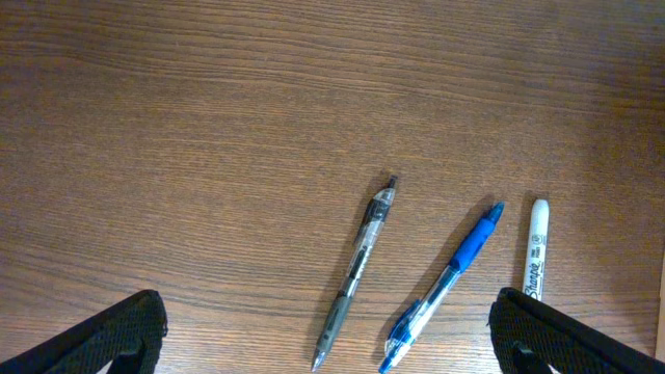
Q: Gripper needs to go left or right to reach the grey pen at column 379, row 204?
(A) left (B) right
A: B
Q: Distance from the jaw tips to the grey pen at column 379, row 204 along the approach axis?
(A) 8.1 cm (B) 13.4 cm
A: B
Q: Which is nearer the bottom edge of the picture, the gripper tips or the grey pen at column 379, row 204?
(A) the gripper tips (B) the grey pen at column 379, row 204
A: A
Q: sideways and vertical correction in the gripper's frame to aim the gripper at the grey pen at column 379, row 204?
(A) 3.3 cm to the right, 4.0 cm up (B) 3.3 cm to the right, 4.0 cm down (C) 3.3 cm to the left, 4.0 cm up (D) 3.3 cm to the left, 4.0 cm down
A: B
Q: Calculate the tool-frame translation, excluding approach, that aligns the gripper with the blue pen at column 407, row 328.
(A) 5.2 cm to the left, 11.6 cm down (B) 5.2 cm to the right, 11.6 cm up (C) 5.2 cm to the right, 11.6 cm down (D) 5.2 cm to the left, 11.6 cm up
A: C
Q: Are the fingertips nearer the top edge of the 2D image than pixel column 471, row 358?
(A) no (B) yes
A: B
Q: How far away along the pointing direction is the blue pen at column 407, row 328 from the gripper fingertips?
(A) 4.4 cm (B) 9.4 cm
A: B
